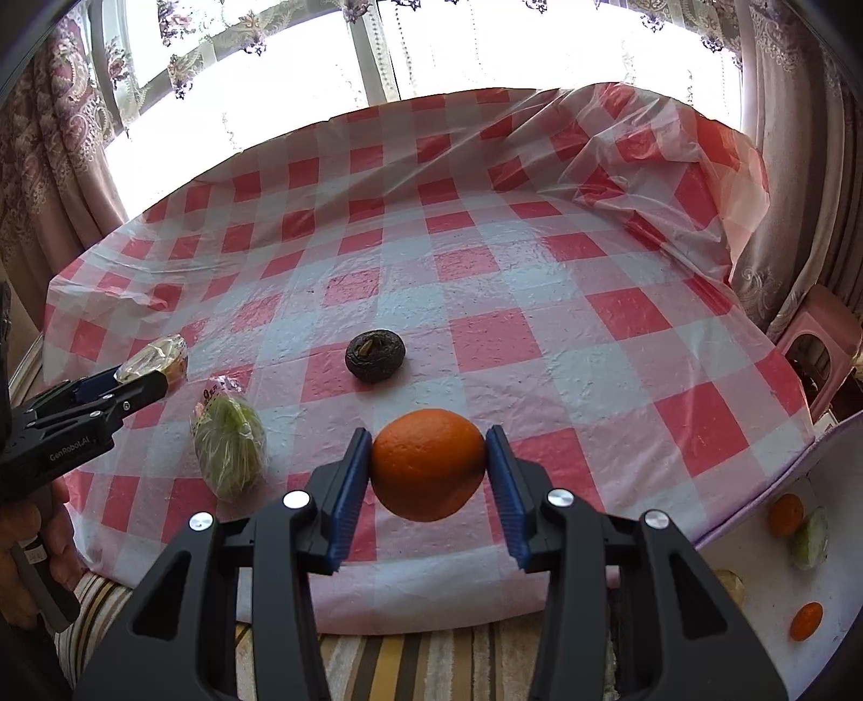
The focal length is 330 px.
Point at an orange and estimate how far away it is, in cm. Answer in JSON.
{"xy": [426, 468], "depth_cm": 10.2}
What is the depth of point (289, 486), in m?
0.176
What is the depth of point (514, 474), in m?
0.088
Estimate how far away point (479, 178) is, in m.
0.462
